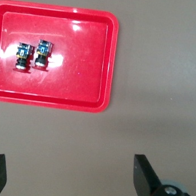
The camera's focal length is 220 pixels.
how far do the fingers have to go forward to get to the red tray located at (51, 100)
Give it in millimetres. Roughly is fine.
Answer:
424
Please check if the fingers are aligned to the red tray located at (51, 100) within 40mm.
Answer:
no
